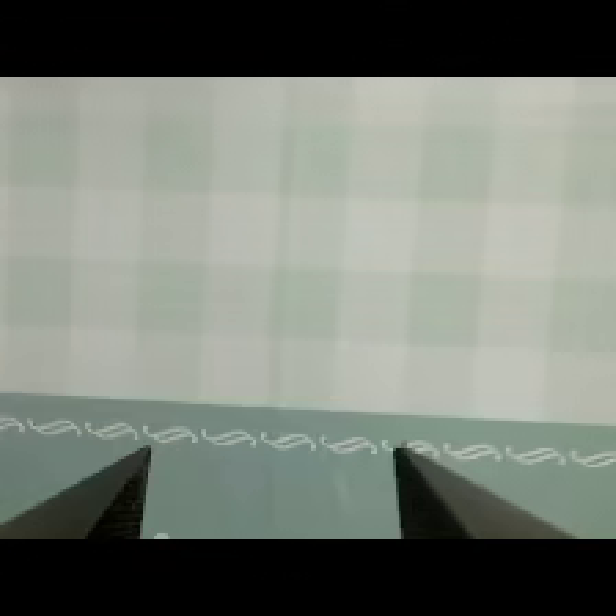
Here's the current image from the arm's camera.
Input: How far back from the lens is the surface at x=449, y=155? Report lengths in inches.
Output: 13.6 inches.
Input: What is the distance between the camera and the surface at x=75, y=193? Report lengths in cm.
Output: Roughly 36.4 centimeters from the viewpoint.
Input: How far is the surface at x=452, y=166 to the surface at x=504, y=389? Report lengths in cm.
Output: Around 12.8 centimeters, point to point.
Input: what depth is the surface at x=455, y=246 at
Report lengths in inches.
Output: Close to 13.9 inches.
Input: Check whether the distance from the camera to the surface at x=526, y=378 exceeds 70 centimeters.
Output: no
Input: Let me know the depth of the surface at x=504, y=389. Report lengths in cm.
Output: Roughly 35.9 centimeters from the viewpoint.
